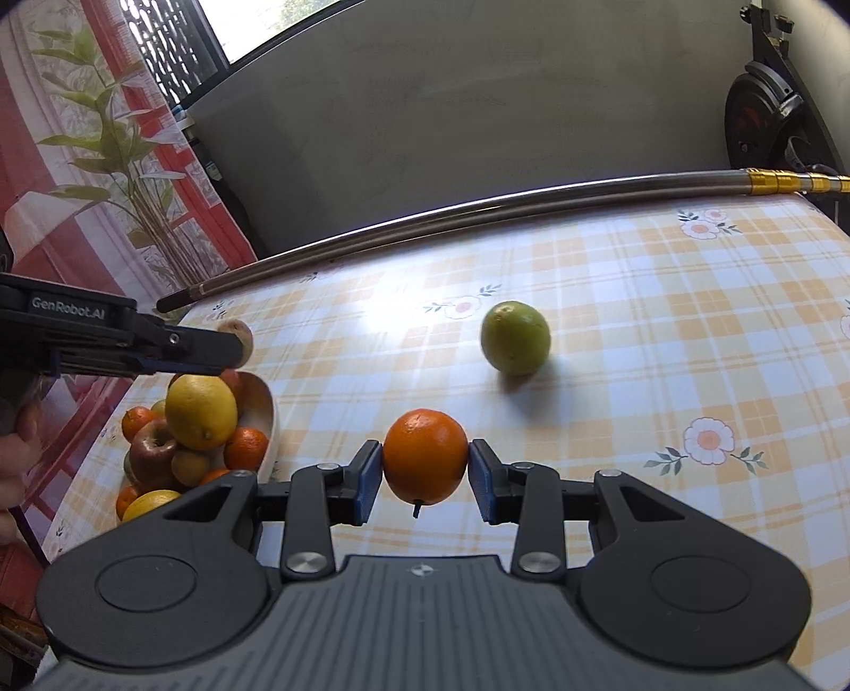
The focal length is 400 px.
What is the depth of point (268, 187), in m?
1.54
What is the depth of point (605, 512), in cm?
7.4
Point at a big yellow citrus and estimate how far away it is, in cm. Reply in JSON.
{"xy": [201, 404], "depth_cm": 23.6}
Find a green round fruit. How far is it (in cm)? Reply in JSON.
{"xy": [516, 336], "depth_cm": 23.0}
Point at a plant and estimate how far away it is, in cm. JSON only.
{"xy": [122, 159], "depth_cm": 68.5}
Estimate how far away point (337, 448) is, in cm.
26.6
